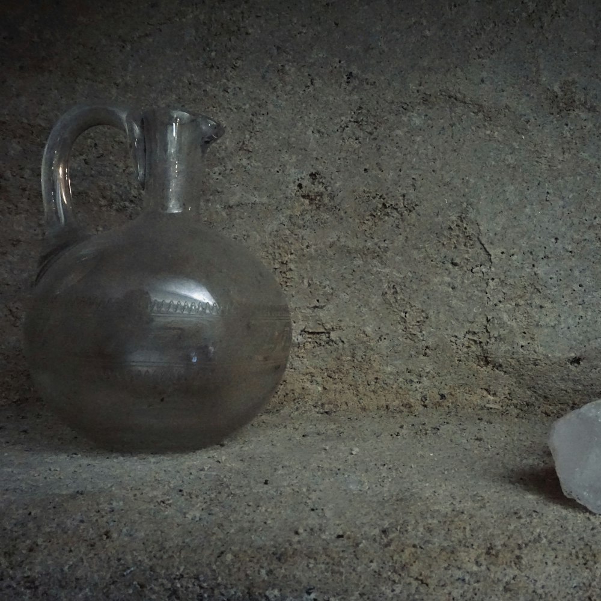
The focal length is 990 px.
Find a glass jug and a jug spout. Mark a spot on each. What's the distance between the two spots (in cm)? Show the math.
Glass jug: at (150, 300), depth ≈ 52.6 cm
Jug spout: at (175, 158), depth ≈ 57.9 cm
Difference in the image plane ≈ 8.4 cm
Depth difference = 57.9 - 52.6 = 5.3 cm
Total distance = sqrt(difference in the image plane^2 + depth difference^2) = sqrt(8.4^2 + 5.3^2) = 9.9 cm
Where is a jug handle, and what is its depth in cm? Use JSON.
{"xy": [61, 162], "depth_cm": 59.0}
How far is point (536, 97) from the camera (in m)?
0.679
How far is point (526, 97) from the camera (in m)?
0.679
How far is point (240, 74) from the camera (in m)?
0.680
